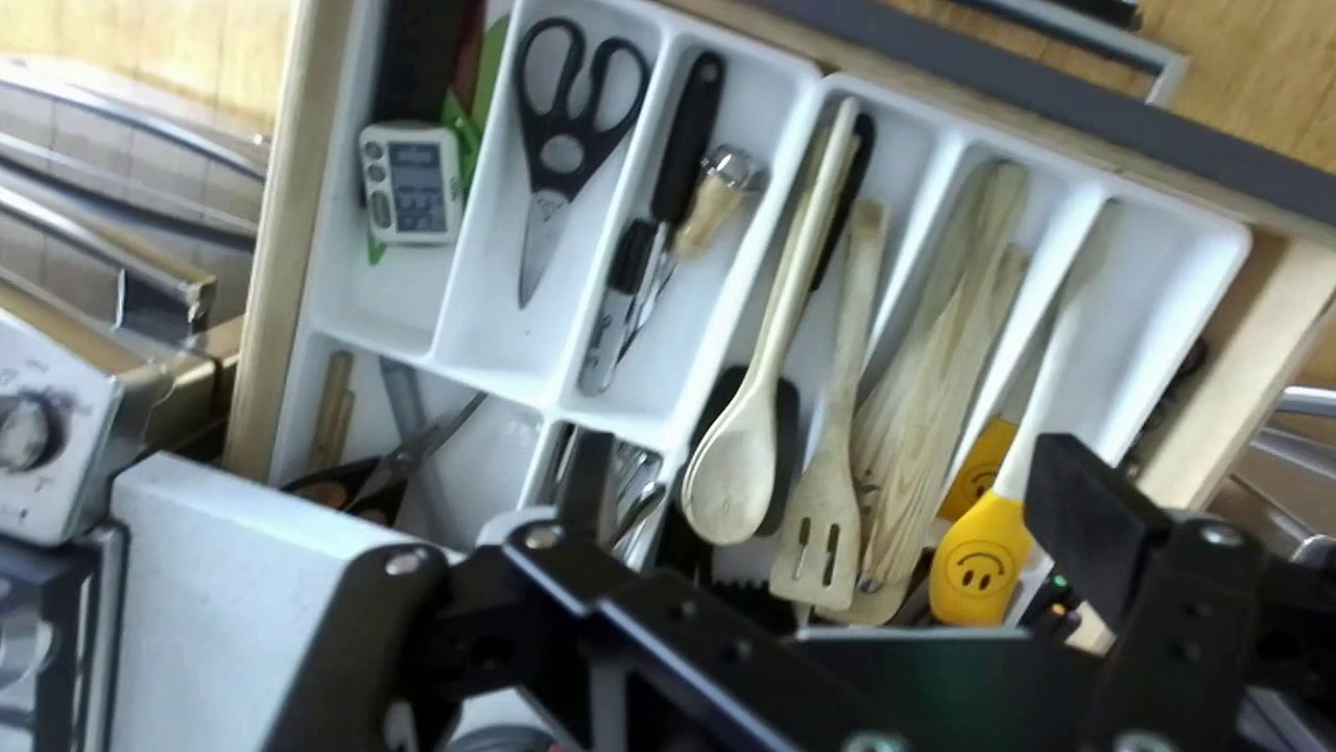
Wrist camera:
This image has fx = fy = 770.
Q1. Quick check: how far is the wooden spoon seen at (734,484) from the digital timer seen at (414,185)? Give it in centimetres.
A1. About 29.5 centimetres.

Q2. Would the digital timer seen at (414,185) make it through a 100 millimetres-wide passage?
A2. Yes.

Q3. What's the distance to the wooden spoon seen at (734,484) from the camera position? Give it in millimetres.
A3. About 516 millimetres.

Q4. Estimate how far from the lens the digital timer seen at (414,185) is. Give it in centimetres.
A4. About 51.7 centimetres.

